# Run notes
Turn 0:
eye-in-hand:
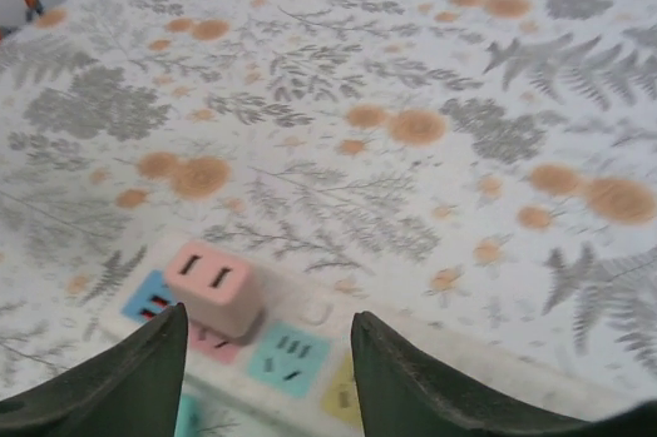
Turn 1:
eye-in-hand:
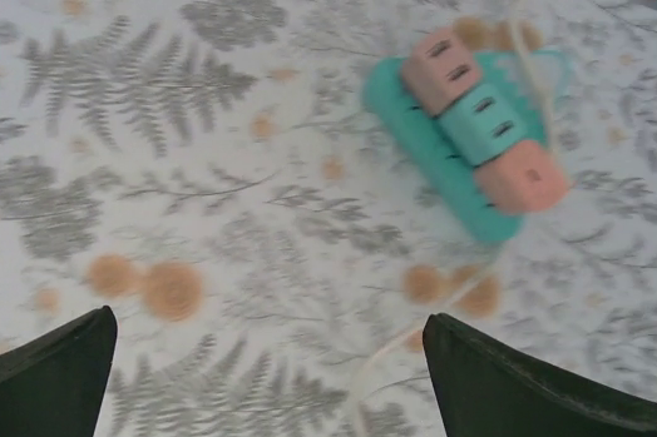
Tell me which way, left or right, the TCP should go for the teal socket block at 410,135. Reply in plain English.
Right, no doubt.
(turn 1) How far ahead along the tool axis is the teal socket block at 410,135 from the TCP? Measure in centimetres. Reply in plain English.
Approximately 20.6 cm.
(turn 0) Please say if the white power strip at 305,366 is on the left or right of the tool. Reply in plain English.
The white power strip at 305,366? right.
